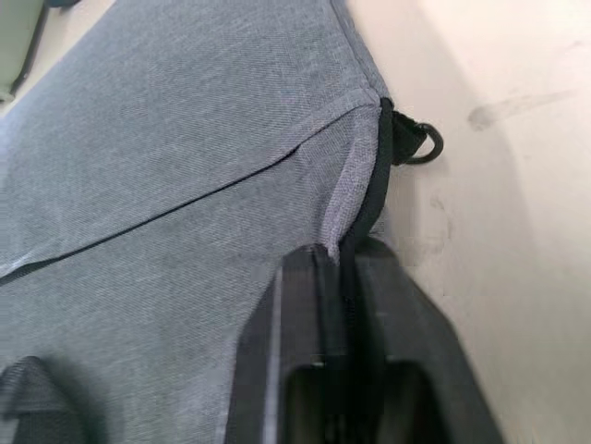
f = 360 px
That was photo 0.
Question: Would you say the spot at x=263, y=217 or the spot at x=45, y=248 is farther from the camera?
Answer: spot at x=45, y=248

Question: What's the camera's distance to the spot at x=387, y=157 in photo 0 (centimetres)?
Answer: 10.0

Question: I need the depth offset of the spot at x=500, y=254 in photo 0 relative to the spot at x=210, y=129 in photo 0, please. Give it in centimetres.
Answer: -2.9

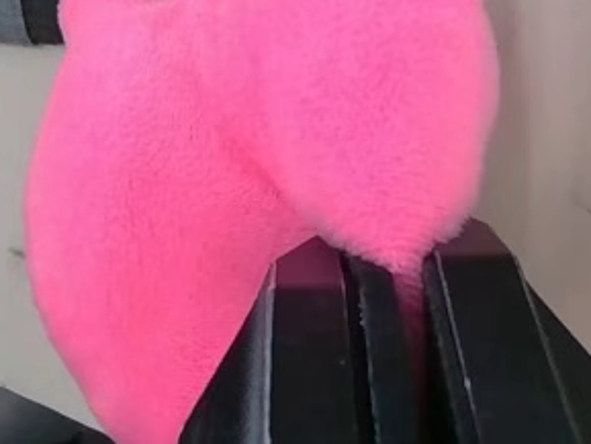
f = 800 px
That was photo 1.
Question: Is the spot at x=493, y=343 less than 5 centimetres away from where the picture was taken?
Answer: no

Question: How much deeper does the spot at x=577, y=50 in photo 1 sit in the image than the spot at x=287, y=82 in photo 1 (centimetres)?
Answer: 2.7

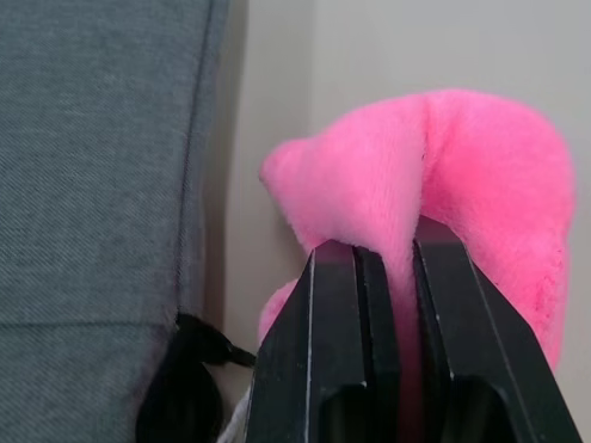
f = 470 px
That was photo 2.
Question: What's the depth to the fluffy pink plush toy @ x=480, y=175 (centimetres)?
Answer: 9.1

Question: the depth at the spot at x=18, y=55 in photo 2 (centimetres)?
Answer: 13.5

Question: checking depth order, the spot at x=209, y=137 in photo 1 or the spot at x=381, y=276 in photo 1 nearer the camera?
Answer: spot at x=381, y=276 in photo 1

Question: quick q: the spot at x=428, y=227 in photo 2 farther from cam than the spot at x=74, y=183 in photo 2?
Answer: no

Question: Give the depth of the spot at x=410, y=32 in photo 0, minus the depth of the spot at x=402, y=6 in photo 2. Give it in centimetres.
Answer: -8.1

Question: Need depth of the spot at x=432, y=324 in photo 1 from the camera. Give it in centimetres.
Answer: 7.0

